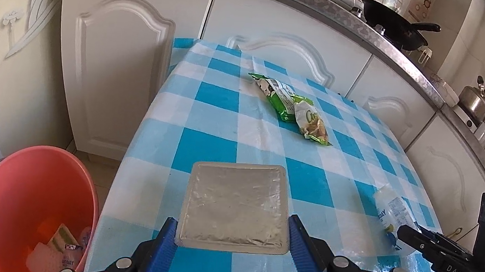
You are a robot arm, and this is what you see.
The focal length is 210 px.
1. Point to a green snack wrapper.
(x=292, y=103)
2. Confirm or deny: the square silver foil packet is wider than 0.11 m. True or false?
false
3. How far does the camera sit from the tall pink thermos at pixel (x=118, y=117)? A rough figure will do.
no tall pink thermos visible
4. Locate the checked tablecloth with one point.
(x=201, y=134)
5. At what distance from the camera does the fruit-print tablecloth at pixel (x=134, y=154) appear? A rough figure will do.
no fruit-print tablecloth in this image
